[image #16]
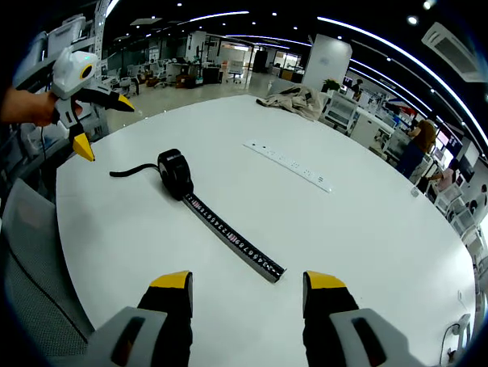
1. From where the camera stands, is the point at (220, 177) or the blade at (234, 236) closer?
blade at (234, 236)
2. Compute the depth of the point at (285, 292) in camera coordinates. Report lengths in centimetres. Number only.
22.2
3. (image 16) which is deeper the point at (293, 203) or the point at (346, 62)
point at (346, 62)
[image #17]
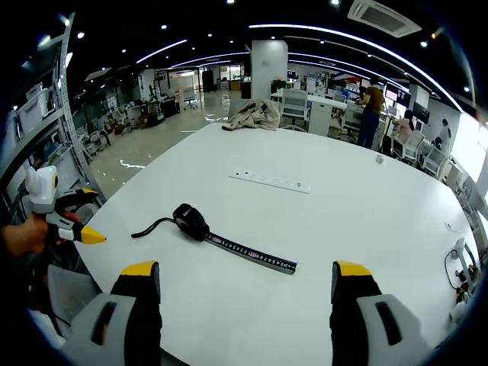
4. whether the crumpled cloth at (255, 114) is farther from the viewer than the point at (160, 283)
Yes.
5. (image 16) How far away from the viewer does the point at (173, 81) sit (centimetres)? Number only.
405.1
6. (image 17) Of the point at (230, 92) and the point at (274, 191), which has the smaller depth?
point at (274, 191)
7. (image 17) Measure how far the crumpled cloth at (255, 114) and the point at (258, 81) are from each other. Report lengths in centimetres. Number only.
489.2
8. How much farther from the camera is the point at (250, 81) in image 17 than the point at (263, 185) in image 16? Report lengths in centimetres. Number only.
443.6
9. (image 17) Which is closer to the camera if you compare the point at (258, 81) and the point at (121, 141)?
point at (121, 141)
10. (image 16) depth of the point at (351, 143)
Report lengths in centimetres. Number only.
77.1
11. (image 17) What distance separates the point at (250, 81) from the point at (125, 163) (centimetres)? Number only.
482.7
